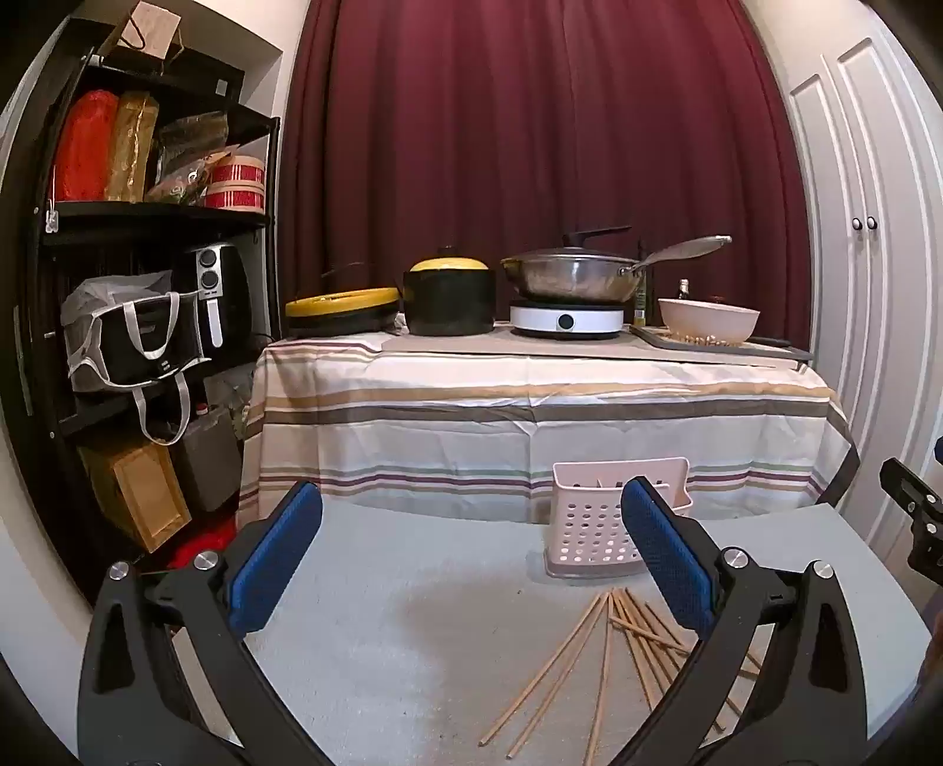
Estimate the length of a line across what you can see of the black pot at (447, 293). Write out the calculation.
Real size ~ 21.0 cm
Opposite edges: (403, 296), (495, 296)
Size in the image = 495 - 403 = 92 px
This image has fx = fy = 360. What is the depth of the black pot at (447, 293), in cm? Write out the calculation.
Distance = focal length * real size / size in the image = 360 * 21.0 / 92 = 82.2 cm
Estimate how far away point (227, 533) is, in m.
0.717
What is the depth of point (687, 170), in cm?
85.7
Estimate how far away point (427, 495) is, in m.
0.687
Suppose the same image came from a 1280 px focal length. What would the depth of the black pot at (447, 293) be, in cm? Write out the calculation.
Distance = focal length * real size / size in the image = 1280 * 21.0 / 92 = 292.2 cm
